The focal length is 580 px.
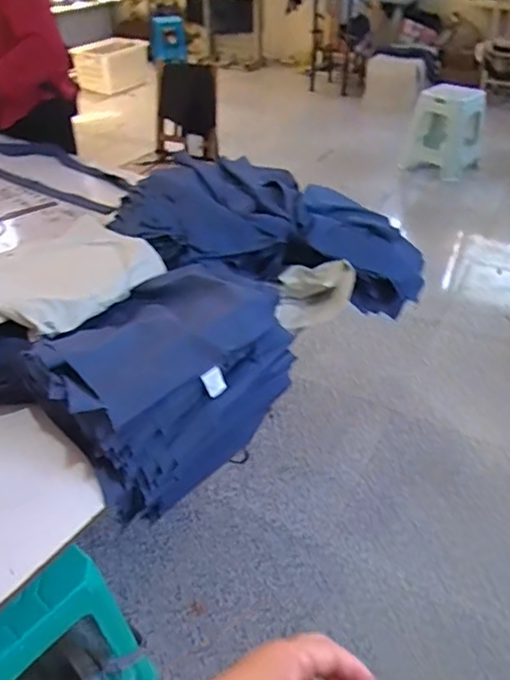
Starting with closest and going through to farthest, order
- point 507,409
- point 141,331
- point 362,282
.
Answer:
1. point 141,331
2. point 362,282
3. point 507,409

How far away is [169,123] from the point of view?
8.997ft

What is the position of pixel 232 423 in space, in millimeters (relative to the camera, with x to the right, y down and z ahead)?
(-37, 135, 935)

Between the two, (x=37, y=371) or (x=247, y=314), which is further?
(x=247, y=314)

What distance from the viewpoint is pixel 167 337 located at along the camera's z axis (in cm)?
91.6

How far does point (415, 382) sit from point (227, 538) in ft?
3.013

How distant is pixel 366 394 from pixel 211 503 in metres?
0.704

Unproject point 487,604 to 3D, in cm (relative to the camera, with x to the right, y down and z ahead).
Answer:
(59.3, 67.5, 150.2)

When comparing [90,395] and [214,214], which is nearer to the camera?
[90,395]

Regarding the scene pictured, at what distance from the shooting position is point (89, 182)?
1.779m

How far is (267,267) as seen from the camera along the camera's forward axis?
48.60 inches

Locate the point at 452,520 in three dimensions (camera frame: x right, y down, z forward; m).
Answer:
(0.570, 0.521, 1.693)

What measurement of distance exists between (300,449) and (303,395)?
25.1cm

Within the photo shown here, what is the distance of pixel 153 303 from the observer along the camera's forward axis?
101.6cm

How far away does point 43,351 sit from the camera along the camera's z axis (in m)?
0.838

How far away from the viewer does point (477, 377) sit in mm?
2145

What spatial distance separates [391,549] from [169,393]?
1.061 metres

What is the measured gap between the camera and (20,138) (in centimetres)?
200.9

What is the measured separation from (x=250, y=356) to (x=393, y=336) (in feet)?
4.802

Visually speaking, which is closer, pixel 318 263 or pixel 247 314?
pixel 247 314

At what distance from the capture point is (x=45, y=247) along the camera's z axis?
3.929 feet

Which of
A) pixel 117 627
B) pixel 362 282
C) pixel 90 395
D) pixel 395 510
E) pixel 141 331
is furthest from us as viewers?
pixel 395 510

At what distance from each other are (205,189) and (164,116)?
1.771 meters
